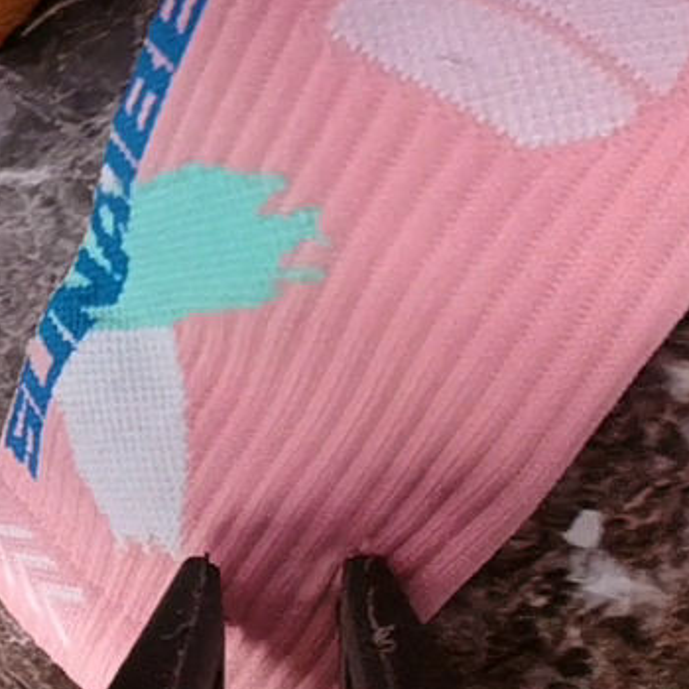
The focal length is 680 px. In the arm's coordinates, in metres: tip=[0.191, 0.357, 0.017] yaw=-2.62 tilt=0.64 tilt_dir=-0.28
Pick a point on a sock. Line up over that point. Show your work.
Sock: at (499, 40)
Spot straight below the gripper: (282, 589)
Offset right in the picture ~ 0.031 m
Offset up in the picture ~ 0.077 m
Picture right, in the arm's axes = (cos(yaw), sin(yaw)) = (cos(-2.62), sin(-2.62)) = (-0.867, -0.498)
Picture up, in the arm's axes = (-sin(yaw), cos(yaw)) = (0.498, -0.867)
Move = offset right * picture right + offset up * picture up = 0.031 * (-0.867, -0.498) + 0.077 * (0.498, -0.867) = (0.011, -0.082) m
Target = tip + move = (0.191, 0.357) + (0.011, -0.082) = (0.202, 0.275) m
Distance to move = sqrt(0.011**2 + (-0.082)**2) = 0.083 m
Lined up already (within 0.02 m)? 0.083 >= 0.02, so no
